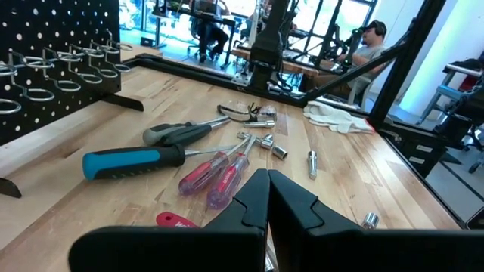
(1) Where is the peg board at [53, 23] vertically relative to where my hand is pointing, in the wrist camera image?
Options: down by 3.4 in | up by 3.4 in
Solution: up by 3.4 in
(2) For a student exercise: find the displacement, in the gripper frame, from the fingertips to the red-handled screwdriver at [221, 193].
Options: left by 1.6 in; up by 4.5 in; forward by 6.6 in | right by 1.6 in; up by 4.5 in; forward by 6.6 in | right by 1.6 in; down by 4.5 in; forward by 6.6 in | left by 1.6 in; down by 4.5 in; forward by 6.6 in
Solution: left by 1.6 in; down by 4.5 in; forward by 6.6 in
(3) I need the approach-axis distance from the fingertips to the peg board at [53, 23].
Options: 9.4 in | 15.4 in
Solution: 9.4 in
(4) Is the handle at [119, 162] beyond where the jaws end up after a 13 in advance along their pointing direction?
Options: No | Yes
Solution: No
(5) From the jaws, how far left or right is the handle at [119, 162]?
Options: left by 6.3 in | right by 6.3 in
Solution: left by 6.3 in
(6) how far left or right do the fingers have to go to be in line with the peg board at [53, 23]
Options: right by 9.9 in | left by 9.9 in
Solution: left by 9.9 in
